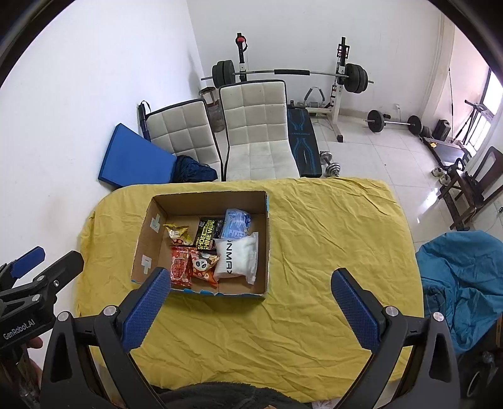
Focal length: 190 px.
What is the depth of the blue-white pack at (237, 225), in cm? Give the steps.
Actual span ≈ 6.9 cm
Opposite edges: (224, 222), (248, 228)
Span in pixels = √((248 - 224)² + (228 - 222)²) = 25 px
Depth = focal length · actual span / span in pixels = 190 · 6.9 / 25 = 52.4 cm
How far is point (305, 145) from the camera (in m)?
1.562
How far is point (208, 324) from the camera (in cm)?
42.2
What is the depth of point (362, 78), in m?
1.227
